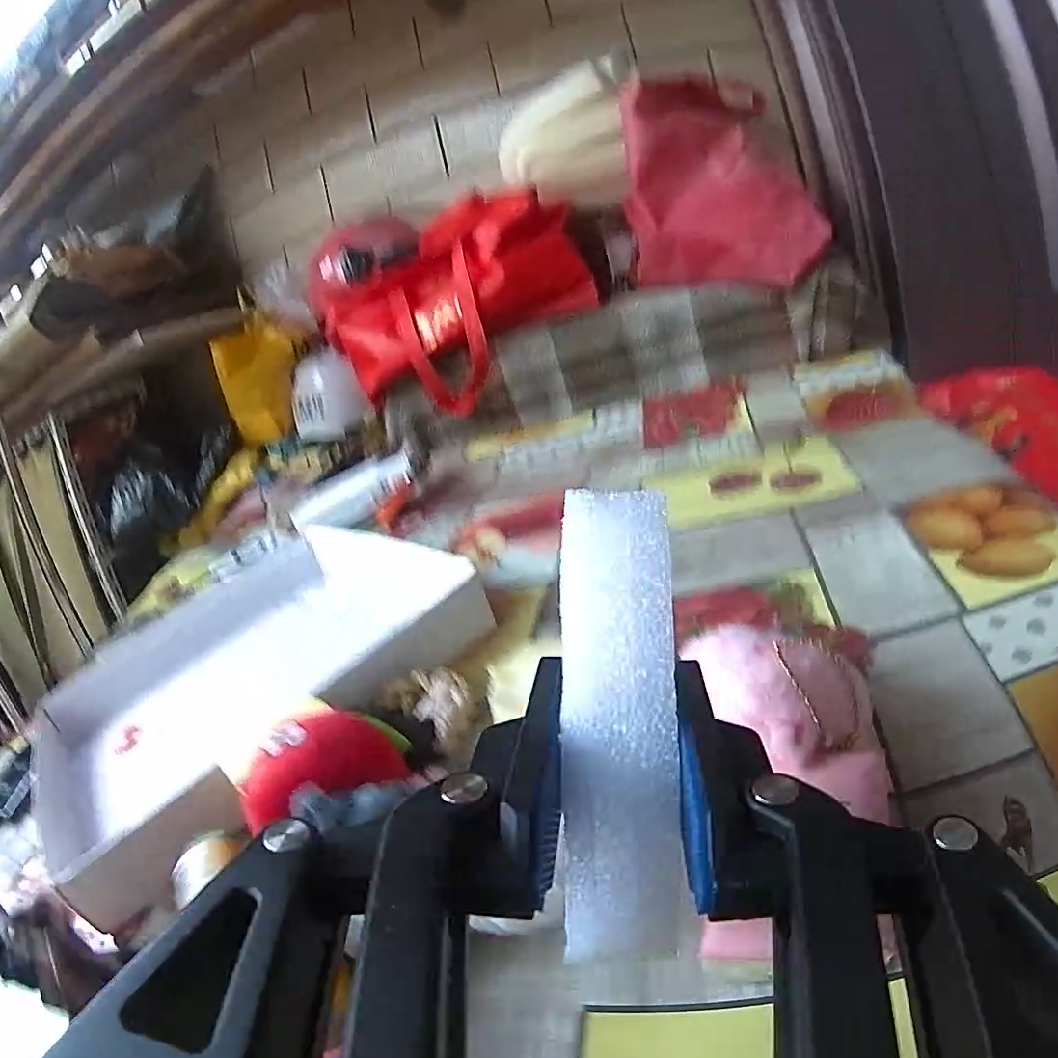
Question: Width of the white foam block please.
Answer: 2.1 centimetres.

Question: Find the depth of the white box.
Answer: 28.3 centimetres.

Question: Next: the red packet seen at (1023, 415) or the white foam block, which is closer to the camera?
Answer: The white foam block.

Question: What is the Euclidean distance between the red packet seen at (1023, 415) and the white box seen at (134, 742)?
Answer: 91.8 centimetres.

